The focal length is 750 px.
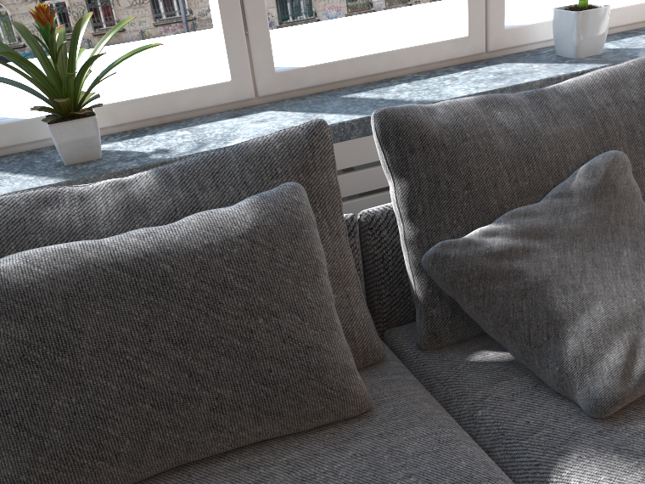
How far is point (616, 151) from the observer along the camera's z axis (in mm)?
1559

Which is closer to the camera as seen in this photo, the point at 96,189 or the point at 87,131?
the point at 96,189

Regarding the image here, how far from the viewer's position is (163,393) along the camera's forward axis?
1.21 meters

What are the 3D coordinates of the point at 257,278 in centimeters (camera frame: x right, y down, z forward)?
(-11, 6, 128)

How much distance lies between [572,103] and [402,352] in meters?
0.65

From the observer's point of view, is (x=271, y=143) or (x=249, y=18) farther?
(x=249, y=18)

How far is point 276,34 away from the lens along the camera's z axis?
4977cm

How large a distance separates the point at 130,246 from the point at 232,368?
265 mm

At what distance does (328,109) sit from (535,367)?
0.86 metres

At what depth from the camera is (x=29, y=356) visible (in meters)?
1.17

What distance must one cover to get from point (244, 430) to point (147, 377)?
7.4 inches

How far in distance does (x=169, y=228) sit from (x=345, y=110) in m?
0.70

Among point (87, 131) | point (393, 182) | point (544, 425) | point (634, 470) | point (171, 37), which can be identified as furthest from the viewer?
point (171, 37)

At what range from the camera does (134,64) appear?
4953 cm

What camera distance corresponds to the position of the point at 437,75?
6.84ft

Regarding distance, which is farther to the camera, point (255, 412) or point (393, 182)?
point (393, 182)

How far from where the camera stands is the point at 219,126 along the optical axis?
6.09ft

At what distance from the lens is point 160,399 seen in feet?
3.96

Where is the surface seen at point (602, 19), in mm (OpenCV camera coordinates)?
(745, -589, 2058)

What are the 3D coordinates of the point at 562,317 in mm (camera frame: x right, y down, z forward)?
(438, 137, 1355)

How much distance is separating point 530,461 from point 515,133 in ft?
2.25

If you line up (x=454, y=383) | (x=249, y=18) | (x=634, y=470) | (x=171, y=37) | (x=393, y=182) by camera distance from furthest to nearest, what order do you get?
1. (x=171, y=37)
2. (x=249, y=18)
3. (x=393, y=182)
4. (x=454, y=383)
5. (x=634, y=470)

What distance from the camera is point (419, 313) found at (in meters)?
1.55
